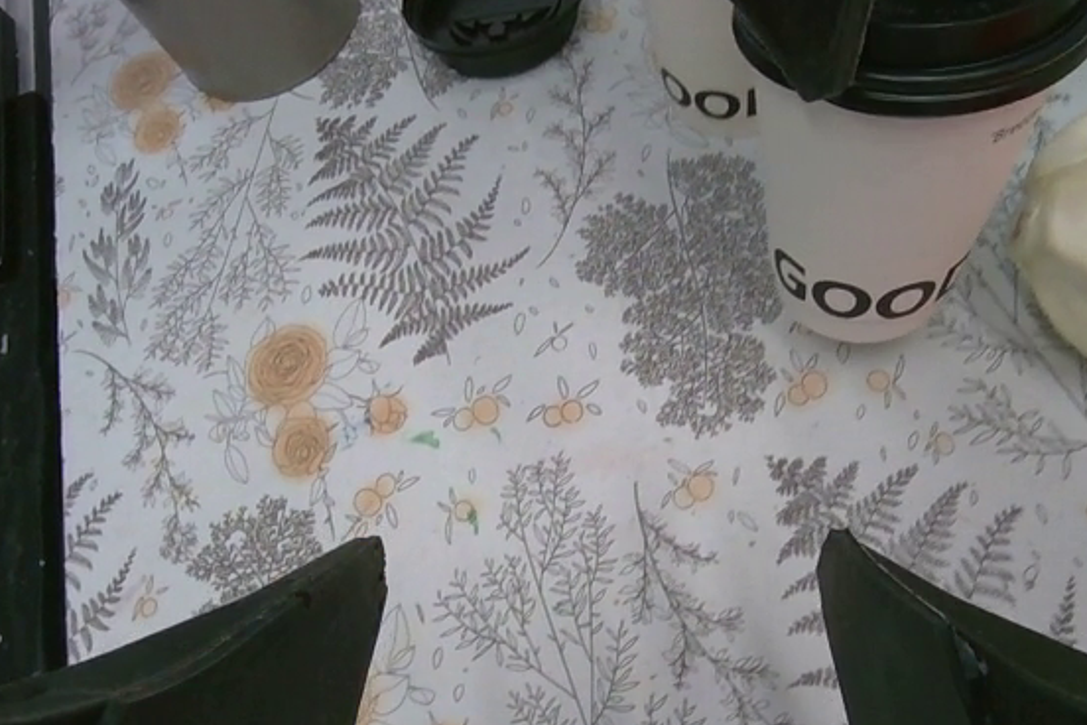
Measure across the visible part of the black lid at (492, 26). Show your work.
Actual size ≈ 8.2 cm
Edges: (410, 26), (574, 26)
Apparent size = 574 − 410 = 164 px
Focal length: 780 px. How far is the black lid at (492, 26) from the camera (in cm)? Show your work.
Distance = focal length × actual size / apparent size = 780 × 8.2 / 164 = 39.0 cm
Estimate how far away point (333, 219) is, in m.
0.367
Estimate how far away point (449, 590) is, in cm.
29.9
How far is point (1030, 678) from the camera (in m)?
0.082
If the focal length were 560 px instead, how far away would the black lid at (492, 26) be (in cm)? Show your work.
Distance = focal length × actual size / apparent size = 560 × 8.2 / 164 = 28.0 cm
